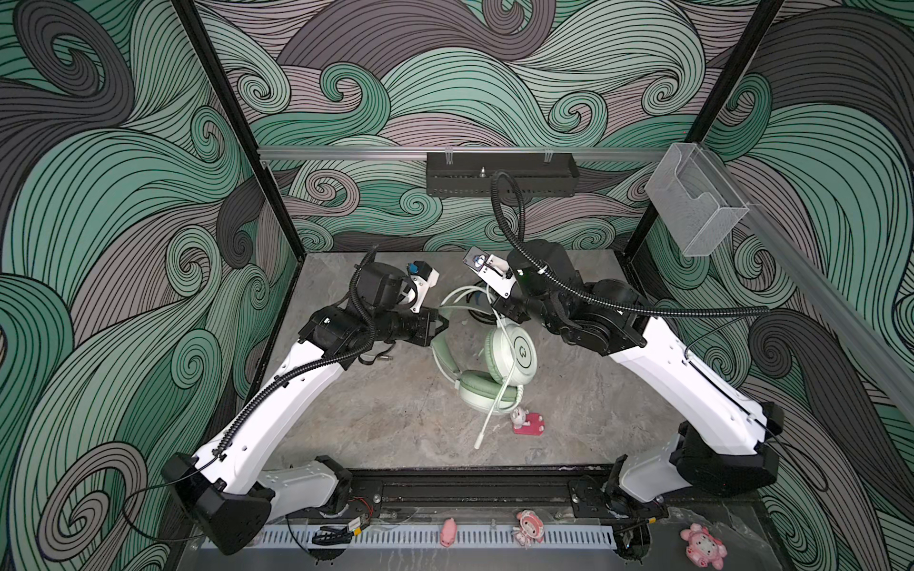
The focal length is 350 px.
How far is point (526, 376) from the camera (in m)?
0.542
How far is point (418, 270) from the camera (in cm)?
62.5
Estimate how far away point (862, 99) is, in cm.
57.9
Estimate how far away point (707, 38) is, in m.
0.785
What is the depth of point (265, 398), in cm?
42.1
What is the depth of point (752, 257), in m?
0.784
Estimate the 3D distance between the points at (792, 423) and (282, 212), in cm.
140.3
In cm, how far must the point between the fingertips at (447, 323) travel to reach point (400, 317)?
14.1
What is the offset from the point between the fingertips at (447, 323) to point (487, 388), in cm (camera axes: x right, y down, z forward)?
6.5, 8.4, -15.4
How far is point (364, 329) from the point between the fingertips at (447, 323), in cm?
23.7
